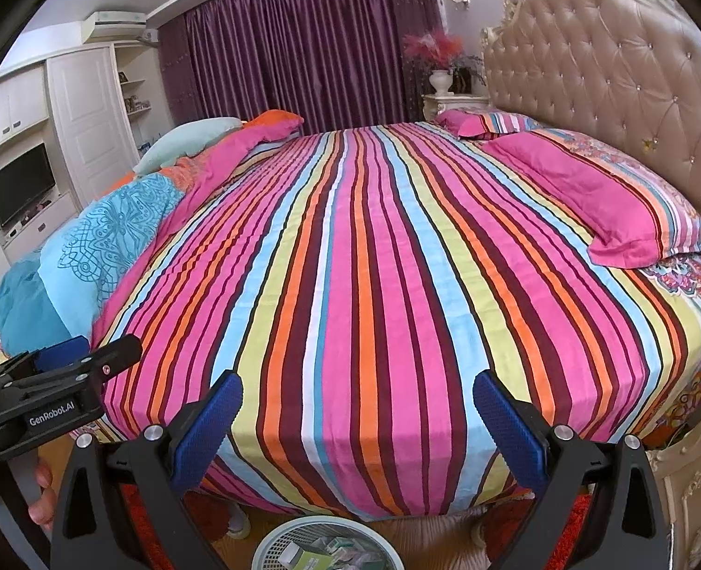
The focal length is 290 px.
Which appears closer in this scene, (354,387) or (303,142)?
(354,387)

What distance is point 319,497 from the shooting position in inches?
11.56

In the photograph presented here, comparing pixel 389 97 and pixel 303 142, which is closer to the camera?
pixel 303 142

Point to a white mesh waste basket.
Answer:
(269, 549)

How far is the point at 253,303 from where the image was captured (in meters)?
0.38

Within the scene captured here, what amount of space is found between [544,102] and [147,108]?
3.53 meters

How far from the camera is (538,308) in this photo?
0.928ft

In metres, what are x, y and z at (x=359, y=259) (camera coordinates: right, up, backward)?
(0.013, 0.038, -0.414)

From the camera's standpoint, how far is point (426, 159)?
760mm

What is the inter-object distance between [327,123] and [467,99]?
152.8 centimetres

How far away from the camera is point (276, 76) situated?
2.20m

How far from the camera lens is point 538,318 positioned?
27.3 centimetres

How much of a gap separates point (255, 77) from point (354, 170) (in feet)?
8.10

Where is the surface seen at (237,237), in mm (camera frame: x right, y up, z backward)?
(-233, 99, -552)

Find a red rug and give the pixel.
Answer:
[566,538]

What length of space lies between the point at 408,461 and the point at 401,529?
45.5cm

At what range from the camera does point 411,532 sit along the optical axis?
0.45 m

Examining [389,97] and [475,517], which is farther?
[389,97]

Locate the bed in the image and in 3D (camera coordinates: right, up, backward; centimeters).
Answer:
(378, 265), at (3.9, 2.7, -39.5)

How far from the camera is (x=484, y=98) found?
1388mm
